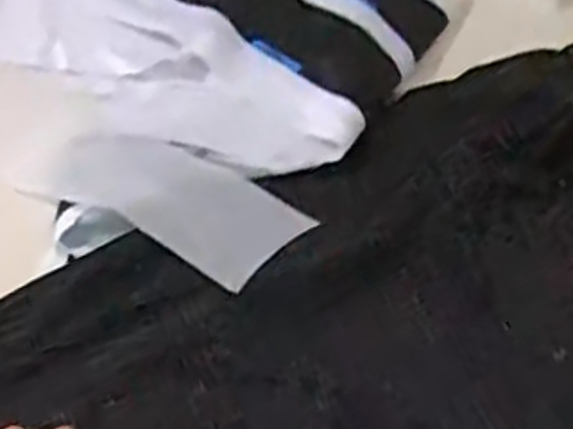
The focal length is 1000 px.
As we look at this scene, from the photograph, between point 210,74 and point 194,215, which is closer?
point 194,215

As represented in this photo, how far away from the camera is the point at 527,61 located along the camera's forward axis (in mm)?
538

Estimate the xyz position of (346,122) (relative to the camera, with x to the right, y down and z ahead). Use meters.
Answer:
(0.031, -0.048, 0.526)

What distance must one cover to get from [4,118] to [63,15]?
0.08 meters

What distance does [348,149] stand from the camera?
0.52m

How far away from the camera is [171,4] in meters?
0.59

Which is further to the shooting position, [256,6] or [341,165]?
[256,6]

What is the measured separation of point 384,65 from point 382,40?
16 mm

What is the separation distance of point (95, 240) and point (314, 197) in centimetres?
11.0

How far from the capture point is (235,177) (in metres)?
0.51

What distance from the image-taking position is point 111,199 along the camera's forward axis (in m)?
0.49

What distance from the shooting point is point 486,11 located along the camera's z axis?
2.016 feet

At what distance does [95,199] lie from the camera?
0.49 m

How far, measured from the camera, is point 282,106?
1.738 ft

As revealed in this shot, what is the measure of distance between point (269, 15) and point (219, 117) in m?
0.09

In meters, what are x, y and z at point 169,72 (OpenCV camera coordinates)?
(-0.067, -0.082, 0.566)

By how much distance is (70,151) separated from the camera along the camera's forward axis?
20.60 inches

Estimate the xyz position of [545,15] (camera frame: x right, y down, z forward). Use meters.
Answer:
(0.156, -0.121, 0.619)

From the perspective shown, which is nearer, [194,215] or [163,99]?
[194,215]

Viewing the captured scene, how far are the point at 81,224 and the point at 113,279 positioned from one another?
0.04m

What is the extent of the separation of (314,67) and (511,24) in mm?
129
